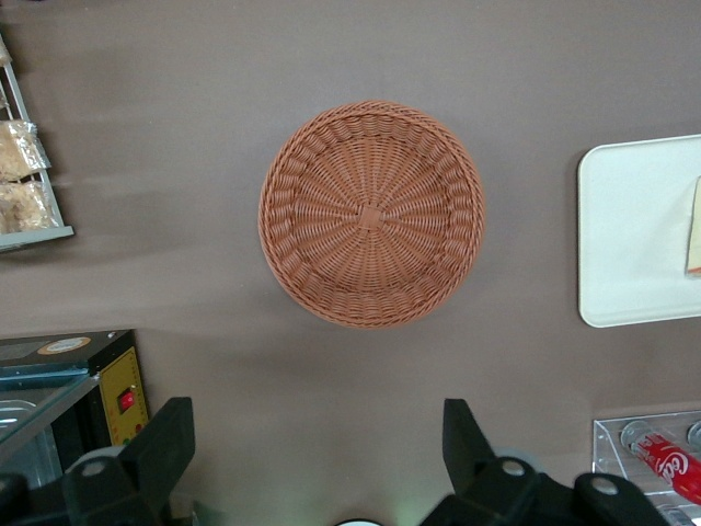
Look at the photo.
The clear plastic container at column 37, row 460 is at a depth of 52.0 cm.
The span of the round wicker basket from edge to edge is 29.0 cm.
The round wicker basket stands 5.8 cm high.
